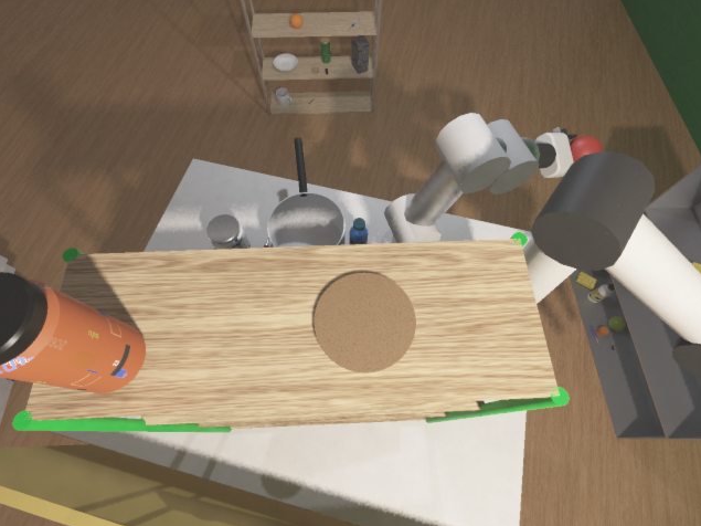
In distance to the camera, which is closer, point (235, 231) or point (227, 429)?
point (227, 429)

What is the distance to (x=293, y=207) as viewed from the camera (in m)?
1.06

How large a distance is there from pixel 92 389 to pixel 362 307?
0.24 meters

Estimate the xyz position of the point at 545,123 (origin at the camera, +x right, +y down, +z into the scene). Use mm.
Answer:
(1261, -902, 2453)

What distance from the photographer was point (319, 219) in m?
1.11

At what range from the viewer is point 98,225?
2.13m

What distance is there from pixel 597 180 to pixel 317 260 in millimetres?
356

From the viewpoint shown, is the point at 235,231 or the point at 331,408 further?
the point at 235,231

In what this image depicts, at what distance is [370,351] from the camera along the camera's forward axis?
0.35 m

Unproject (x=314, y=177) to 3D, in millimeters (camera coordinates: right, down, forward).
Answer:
(-218, -512, 2273)

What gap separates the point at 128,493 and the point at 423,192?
83.6cm

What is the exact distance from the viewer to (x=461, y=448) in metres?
0.87

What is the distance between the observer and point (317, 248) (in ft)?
1.30

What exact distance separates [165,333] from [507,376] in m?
0.32

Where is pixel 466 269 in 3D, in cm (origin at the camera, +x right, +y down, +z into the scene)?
(11.8, 0.6, 38.7)

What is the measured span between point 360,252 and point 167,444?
2.531ft

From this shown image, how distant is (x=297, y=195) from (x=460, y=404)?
688mm

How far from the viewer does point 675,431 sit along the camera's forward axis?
4.708 ft

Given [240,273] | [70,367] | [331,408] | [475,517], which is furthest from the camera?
[475,517]

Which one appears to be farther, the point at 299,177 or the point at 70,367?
the point at 299,177

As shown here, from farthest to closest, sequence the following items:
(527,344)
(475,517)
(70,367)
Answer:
(475,517) → (527,344) → (70,367)

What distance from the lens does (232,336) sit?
14.09 inches

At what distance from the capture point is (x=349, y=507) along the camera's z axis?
822mm
